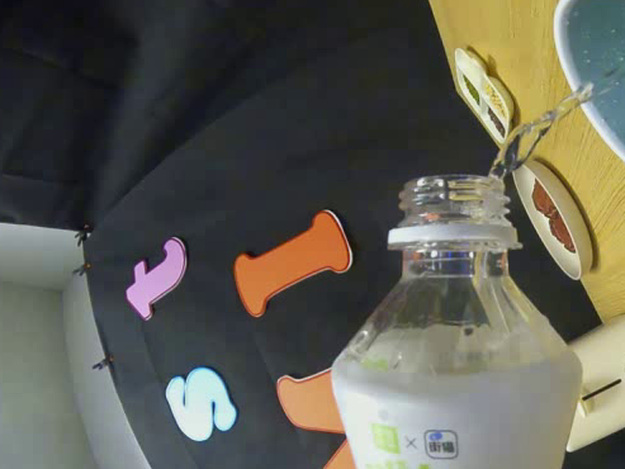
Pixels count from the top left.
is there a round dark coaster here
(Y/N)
N
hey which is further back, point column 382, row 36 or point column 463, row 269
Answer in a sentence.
Point column 382, row 36 is further away.
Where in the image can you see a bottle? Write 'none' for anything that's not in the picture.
column 455, row 424
